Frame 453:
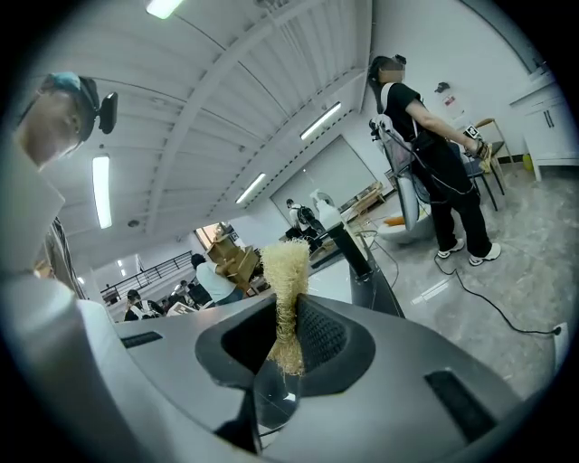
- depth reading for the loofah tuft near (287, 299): 0.10 metres
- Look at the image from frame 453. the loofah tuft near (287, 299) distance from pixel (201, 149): 2.73 metres
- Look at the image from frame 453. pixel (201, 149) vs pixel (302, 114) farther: pixel (302, 114)
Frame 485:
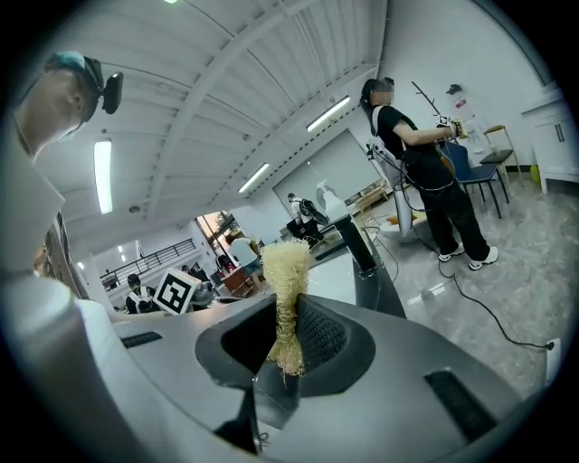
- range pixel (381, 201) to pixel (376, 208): 0.40 metres
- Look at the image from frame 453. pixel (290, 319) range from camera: 0.10 metres
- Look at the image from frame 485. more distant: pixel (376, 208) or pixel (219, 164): pixel (376, 208)
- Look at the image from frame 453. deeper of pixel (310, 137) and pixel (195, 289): pixel (310, 137)
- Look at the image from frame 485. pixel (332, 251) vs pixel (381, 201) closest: pixel (332, 251)
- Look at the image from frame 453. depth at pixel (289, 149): 3.83 metres
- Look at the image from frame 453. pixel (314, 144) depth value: 4.27 metres
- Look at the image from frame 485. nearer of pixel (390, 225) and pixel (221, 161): pixel (390, 225)
